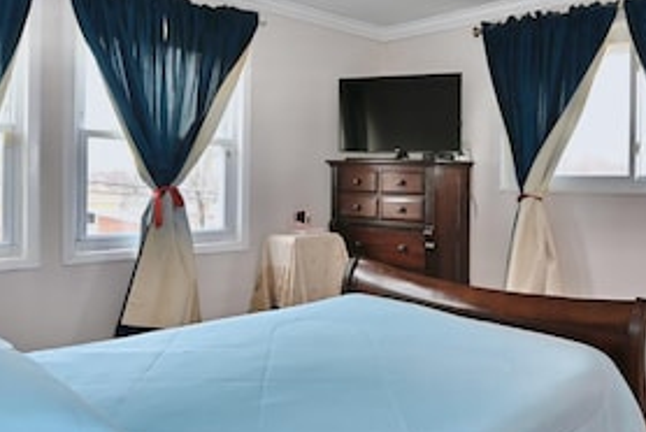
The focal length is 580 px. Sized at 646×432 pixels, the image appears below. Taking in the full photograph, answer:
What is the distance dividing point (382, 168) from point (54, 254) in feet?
6.27

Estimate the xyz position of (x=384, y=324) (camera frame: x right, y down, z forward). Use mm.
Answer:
(249, 391, 2160)

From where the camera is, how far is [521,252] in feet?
11.0

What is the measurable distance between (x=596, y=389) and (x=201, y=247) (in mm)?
2665

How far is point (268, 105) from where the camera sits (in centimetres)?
401

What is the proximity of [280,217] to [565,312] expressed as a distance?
2.44 m

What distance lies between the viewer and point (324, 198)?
172 inches

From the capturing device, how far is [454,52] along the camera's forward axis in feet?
13.0

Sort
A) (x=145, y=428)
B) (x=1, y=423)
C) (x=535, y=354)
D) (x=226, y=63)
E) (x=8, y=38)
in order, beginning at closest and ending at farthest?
(x=1, y=423)
(x=145, y=428)
(x=535, y=354)
(x=8, y=38)
(x=226, y=63)

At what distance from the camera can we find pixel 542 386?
1546mm

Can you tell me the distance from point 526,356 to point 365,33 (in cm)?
323

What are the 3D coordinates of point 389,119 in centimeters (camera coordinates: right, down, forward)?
(49, -67, 397)

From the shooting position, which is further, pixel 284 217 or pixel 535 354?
pixel 284 217

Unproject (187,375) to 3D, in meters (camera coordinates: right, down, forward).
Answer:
(-0.34, 0.42, 1.71)

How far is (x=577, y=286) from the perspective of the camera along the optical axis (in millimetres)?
3258

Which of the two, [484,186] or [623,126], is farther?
[484,186]

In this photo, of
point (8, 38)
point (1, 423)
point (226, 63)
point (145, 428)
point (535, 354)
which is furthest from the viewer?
point (226, 63)

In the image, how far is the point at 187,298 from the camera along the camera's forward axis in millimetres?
3507

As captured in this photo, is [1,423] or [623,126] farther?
[623,126]

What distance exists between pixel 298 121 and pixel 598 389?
9.64ft

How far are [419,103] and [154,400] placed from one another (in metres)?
2.77

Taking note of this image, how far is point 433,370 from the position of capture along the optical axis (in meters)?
1.67

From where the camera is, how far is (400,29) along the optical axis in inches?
170
